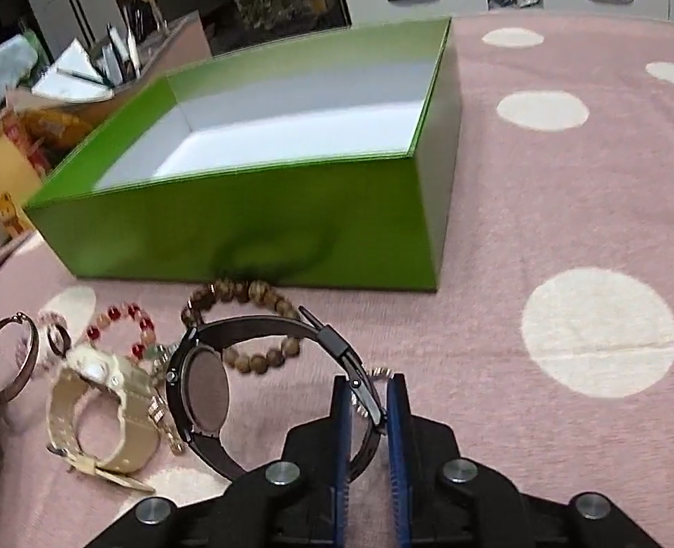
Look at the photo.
Operator: Taking 10 centimetres as the threshold, is pixel (551, 529) beyond it from the camera? Return a boolean.
Robot: false
Operator: Pixel (91, 10) is how far from the camera? (Unit: centimeters) Round it.
Robot: 205 centimetres
Operator: distance from camera to pixel (104, 109)? (Unit: centimeters) Round it.
Robot: 46 centimetres
Operator: Which of pixel (162, 36) and pixel (347, 319) is at the greater distance from the camera?
Robot: pixel (162, 36)
Operator: Going by depth from the camera, is pixel (650, 363) the nearer one relative to pixel (126, 77)? Return a boolean.
Robot: true
Operator: Any idea how far pixel (347, 319) is from pixel (162, 36)? (Unit: centimeters) Round it.
Robot: 52 centimetres
Operator: From pixel (650, 363), how far is pixel (551, 529)? (Unit: centimeters) Round it.
Robot: 12 centimetres
